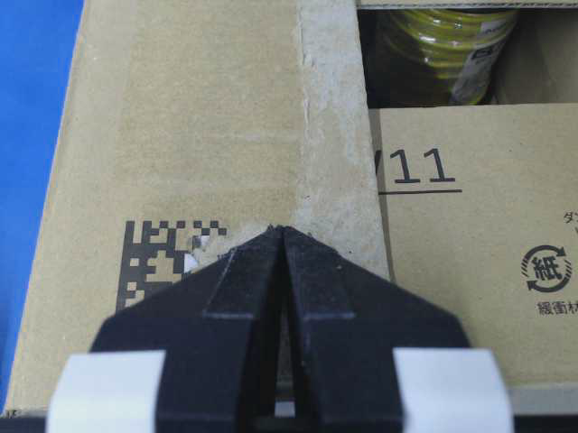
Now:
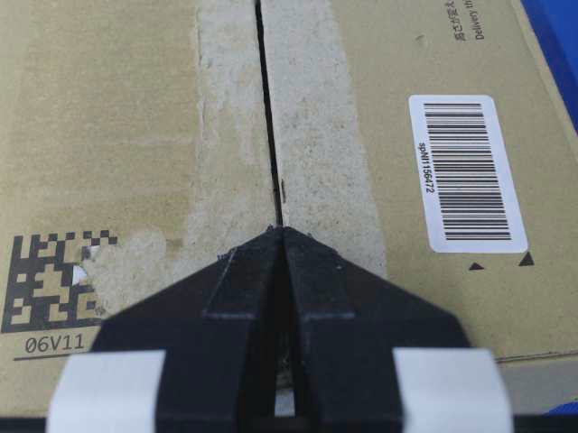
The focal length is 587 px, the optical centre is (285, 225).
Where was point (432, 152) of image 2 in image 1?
moved
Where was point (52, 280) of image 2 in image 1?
[165, 267]
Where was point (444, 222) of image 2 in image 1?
moved
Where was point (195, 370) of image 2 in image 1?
on the gripper
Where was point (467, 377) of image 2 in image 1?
on the gripper
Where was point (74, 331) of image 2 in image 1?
hidden
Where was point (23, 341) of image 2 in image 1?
hidden
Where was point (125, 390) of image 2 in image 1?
on the gripper
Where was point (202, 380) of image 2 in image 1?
on the gripper
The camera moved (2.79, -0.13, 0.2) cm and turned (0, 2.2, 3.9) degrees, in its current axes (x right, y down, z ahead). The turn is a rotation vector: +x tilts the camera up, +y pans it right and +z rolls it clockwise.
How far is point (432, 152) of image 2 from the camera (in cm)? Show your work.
Match in image 1: it moved, so can't triangulate
Depth by eye ≈ 19.6 cm
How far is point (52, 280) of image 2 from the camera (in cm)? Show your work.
Match in image 1: (165, 267)
Lens distortion: small
Without the rotation = (165, 267) rotated by (0, -2.2, -3.9) degrees = (145, 276)
Disparity in x = 145 - 52 = 93 px
Pixels from centre = 145 - 285 = -140 px
Depth = (focal length · move right - pixels from centre · move ahead) / disparity = (587 · 2.79 - (-140) · 0.2) / 93 = (1637.73 - (-28)) / 93 = 1665.73 / 93 = 17.9 cm
